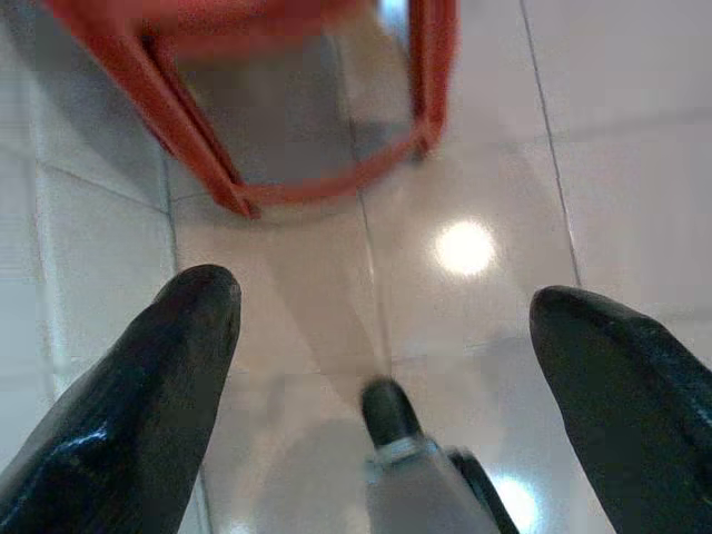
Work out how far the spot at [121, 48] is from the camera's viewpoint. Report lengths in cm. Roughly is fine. 31 cm
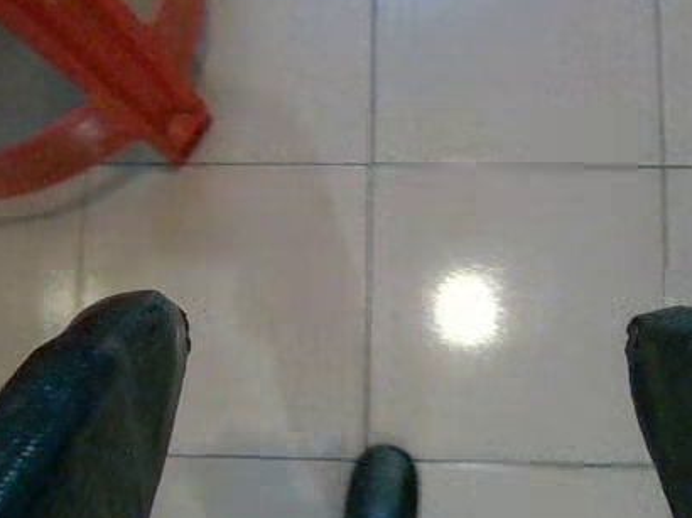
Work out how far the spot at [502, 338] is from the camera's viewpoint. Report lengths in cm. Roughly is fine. 63 cm
